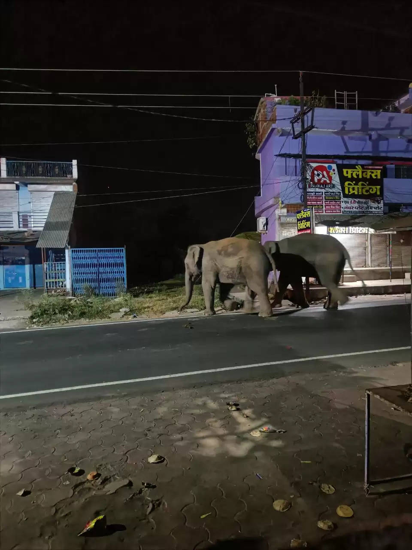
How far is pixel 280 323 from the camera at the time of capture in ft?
33.5

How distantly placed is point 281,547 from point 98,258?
661 inches

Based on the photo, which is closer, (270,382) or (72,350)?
(270,382)

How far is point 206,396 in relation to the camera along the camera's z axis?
502cm

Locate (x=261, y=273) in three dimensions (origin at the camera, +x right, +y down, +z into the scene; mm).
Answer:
(1054, -37, 6805)

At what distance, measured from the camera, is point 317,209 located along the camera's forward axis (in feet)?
62.7

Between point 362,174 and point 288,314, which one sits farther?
point 362,174

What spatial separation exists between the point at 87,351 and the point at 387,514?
6.63 metres

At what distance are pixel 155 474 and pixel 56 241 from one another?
57.9 feet

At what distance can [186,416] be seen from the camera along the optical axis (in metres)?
4.38

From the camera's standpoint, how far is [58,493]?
2.88 meters

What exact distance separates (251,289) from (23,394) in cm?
462

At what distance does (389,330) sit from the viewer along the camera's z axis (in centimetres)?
912

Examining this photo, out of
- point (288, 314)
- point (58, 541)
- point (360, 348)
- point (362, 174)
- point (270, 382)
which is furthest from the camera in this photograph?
point (362, 174)

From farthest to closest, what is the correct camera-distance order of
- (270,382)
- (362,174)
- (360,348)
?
(362,174), (360,348), (270,382)

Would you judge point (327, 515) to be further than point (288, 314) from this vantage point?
No

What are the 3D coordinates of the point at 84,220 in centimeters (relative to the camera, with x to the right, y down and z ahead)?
(-901, -403, 2666)

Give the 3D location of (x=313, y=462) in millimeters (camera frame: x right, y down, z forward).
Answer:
(982, 1709, 3266)

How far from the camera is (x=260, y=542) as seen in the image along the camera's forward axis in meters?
2.37

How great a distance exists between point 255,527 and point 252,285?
16.5 feet

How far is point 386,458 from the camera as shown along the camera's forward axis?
3.35m

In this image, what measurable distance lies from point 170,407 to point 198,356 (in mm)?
2501

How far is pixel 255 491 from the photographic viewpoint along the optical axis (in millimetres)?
2879
